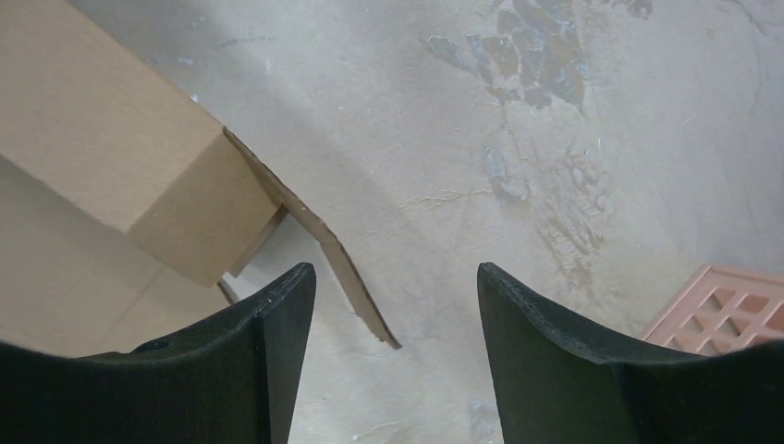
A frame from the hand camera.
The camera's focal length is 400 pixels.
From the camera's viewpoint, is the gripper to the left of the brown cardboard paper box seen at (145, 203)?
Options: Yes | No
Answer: No
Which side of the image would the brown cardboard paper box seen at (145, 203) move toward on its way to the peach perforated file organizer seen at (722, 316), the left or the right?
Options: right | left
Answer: right
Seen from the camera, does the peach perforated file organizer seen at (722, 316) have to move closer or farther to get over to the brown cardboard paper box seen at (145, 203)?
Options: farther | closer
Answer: closer
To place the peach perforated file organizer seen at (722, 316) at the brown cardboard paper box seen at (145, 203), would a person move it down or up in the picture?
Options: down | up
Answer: up
